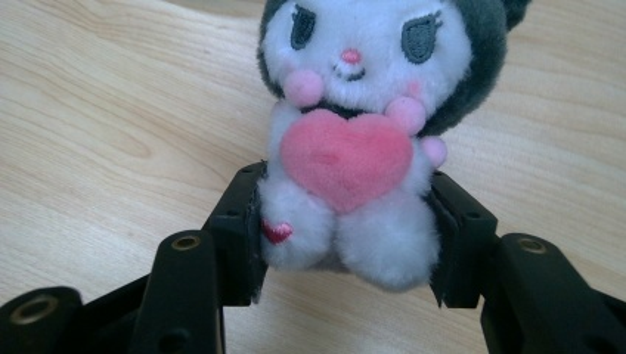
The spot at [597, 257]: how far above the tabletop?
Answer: 0.0 cm.
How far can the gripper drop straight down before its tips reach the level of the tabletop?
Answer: 5.1 cm.
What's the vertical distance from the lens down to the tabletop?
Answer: 16.3 cm.
